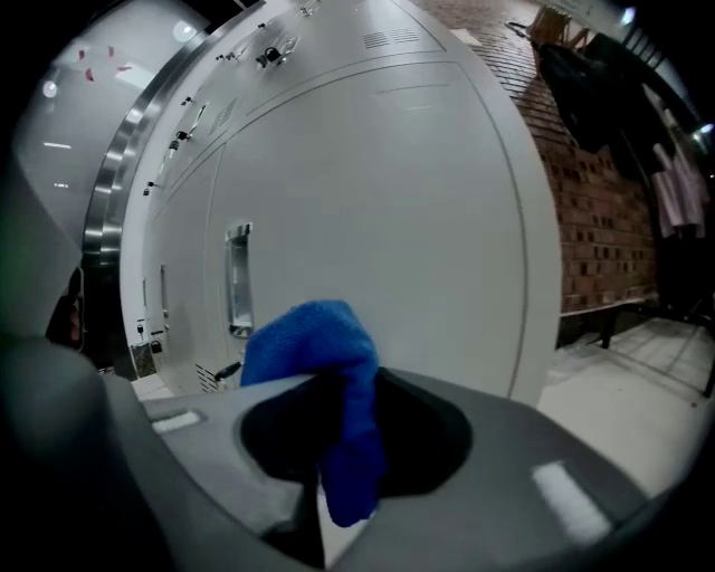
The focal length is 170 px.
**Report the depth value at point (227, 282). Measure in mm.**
146 mm

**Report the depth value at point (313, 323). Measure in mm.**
87 mm

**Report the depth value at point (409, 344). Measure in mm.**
97 mm

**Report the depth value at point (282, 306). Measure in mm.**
125 mm

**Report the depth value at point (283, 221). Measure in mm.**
122 mm

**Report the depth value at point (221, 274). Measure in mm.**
149 mm

